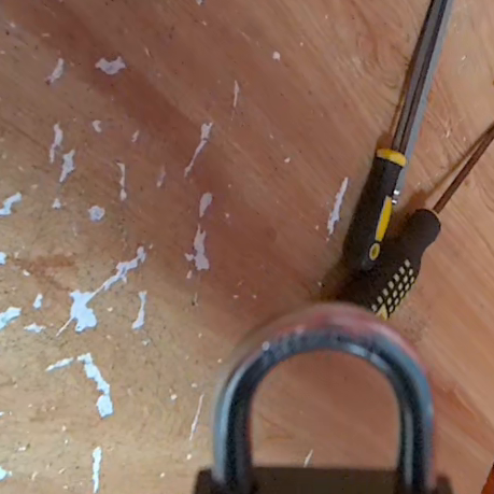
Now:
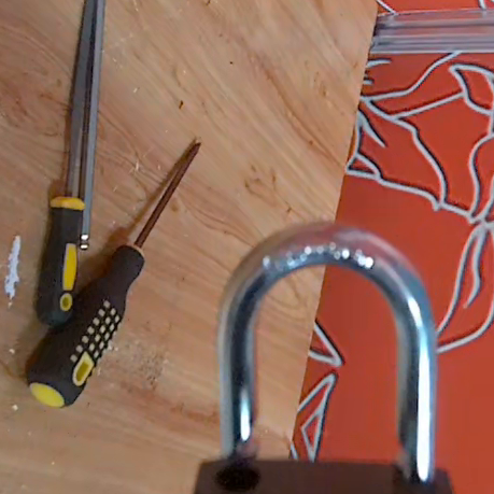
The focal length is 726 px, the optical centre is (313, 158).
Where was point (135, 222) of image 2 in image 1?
[434, 188]
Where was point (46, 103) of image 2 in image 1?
[394, 56]
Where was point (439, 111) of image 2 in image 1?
out of view
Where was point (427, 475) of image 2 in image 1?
on the gripper
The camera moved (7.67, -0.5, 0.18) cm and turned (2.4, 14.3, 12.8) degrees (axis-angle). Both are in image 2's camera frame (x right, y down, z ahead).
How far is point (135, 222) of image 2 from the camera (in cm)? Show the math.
Match in image 1: (434, 188)
Lens distortion: small
Without the rotation = (434, 188) rotated by (-2.4, -14.3, -12.8) degrees = (260, 211)
Shift in x = 260 − 135 = 125 px
Pixels from centre = 260 − 313 = -53 px
Depth = (focal length × move right − pixels from centre × move ahead) / shift = (726 × 7.67 − (-53) × 0.18) / 125 = (5568.42 − (-9.54)) / 125 = 5577.96 / 125 = 44.6 cm
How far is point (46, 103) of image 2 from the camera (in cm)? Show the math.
Match in image 1: (394, 56)
Lens distortion: small, but non-square pixels can throw off triangulation
Depth by eye ≈ 37.8 cm
